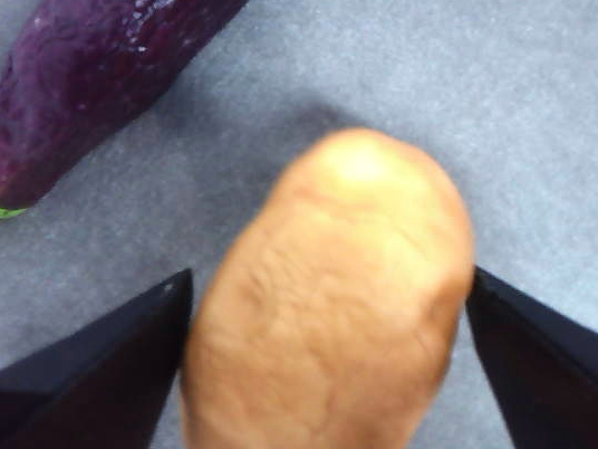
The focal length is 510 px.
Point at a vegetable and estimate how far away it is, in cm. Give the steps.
Pixel: (318, 347)
Edge pixels: (219, 271), (452, 340)
Span in pixels = √((452 - 219)² + (340 - 271)²) = 243 px
Physical span ≈ 5.3 cm
Depth = focal length · physical span / span in pixels = 510 · 5.3 / 243 = 11.1 cm
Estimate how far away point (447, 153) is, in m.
0.163
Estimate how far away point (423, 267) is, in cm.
10.8
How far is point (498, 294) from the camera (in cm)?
11.2
